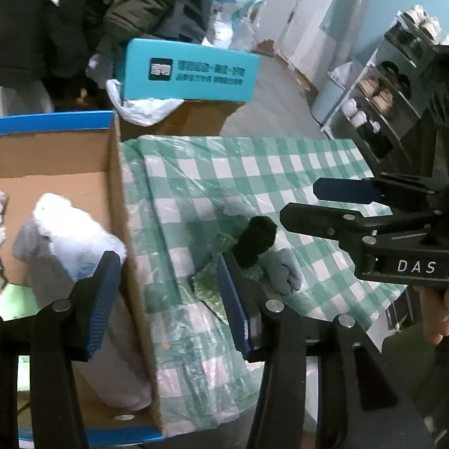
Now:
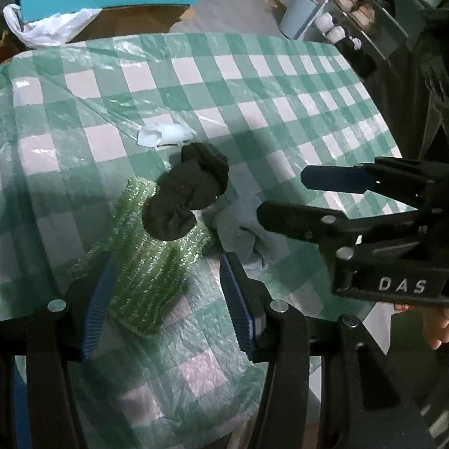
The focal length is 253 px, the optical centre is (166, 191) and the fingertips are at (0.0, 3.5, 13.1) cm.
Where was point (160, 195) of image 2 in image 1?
[238, 244]
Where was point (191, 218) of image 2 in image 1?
[255, 257]
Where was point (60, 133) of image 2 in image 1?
[179, 199]
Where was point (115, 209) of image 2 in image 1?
[212, 250]
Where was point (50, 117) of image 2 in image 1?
[172, 187]
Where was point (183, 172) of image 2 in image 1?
[251, 230]
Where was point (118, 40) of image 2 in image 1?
[209, 139]
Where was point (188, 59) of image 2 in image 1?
[251, 157]
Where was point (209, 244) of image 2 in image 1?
[261, 276]
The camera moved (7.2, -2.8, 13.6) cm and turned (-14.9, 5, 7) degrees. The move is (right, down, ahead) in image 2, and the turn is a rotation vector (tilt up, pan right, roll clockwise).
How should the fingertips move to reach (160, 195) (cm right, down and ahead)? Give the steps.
Match in image 1: (238, 244)
Lens distortion: too large to triangulate
Depth ≈ 17.9 cm
Right of the camera = (x - centre x) · depth / focal length = (160 - 166) · 17.9 / 253 = -0.4 cm
Down from the camera = (y - centre y) · depth / focal length = (195 - 191) · 17.9 / 253 = 0.3 cm
Offset = (right, down, depth) - fingertips = (-0.4, 0.3, 17.9) - (0.0, 3.5, 13.1) = (-0.4, -3.2, 4.8) cm
Between the fingers? no
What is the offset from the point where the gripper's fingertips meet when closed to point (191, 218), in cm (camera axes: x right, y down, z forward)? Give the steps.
Match in image 1: (255, 257)
Lens distortion: too large to triangulate
Depth ≈ 17.8 cm
Right of the camera = (x - centre x) · depth / focal length = (191 - 166) · 17.8 / 253 = 1.8 cm
Down from the camera = (y - centre y) · depth / focal length = (218 - 191) · 17.8 / 253 = 1.9 cm
Offset = (right, down, depth) - fingertips = (1.8, 1.9, 17.8) - (0.0, 3.5, 13.1) = (1.8, -1.6, 4.7) cm
Between the fingers? no
